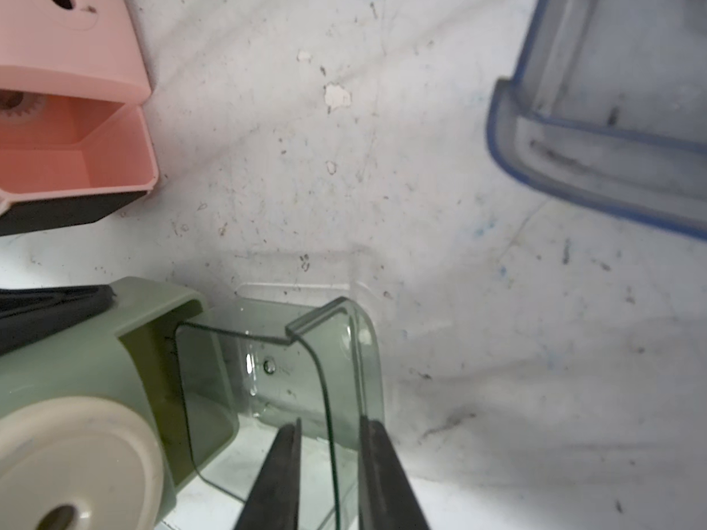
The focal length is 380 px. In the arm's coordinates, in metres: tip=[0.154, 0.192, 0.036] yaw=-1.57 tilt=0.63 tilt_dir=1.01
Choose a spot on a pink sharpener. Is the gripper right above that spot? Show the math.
Pink sharpener: at (23, 48)
Going straight down, the gripper lands at: (371, 397)
Offset right in the picture ≈ -0.090 m
Offset up in the picture ≈ 0.093 m
Picture right, in the arm's axes = (cos(yaw), sin(yaw)) = (cos(-1.57), sin(-1.57)) = (0.001, -1.000)
Picture up, in the arm's axes = (-sin(yaw), cos(yaw)) = (1.000, 0.001)
Move = offset right × picture right + offset up × picture up = -0.090 × (0.001, -1.000) + 0.093 × (1.000, 0.001) = (0.093, 0.090) m
Goal = tip + move = (0.154, 0.192) + (0.093, 0.090) = (0.247, 0.282) m
Length of the move = √(0.093² + 0.090²) = 0.129 m
Lined up (within 0.02 m)? 0.129 ≥ 0.02, so no
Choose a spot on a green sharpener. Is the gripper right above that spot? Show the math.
Green sharpener: at (23, 416)
Going straight down, the gripper lands at: (371, 397)
Offset right in the picture ≈ -0.050 m
Offset up in the picture ≈ 0.013 m, ignoring height (the point only appears below the landing spot because of the viewpoint)
Picture right, in the arm's axes = (cos(yaw), sin(yaw)) = (cos(-1.57), sin(-1.57)) = (0.001, -1.000)
Picture up, in the arm's axes = (-sin(yaw), cos(yaw)) = (1.000, 0.001)
Move = offset right × picture right + offset up × picture up = -0.050 × (0.001, -1.000) + 0.013 × (1.000, 0.001) = (0.013, 0.050) m
Goal = tip + move = (0.154, 0.192) + (0.013, 0.050) = (0.167, 0.242) m
Length of the move = √(0.013² + 0.050²) = 0.052 m
Lined up (within 0.02 m)? 0.052 ≥ 0.02, so no
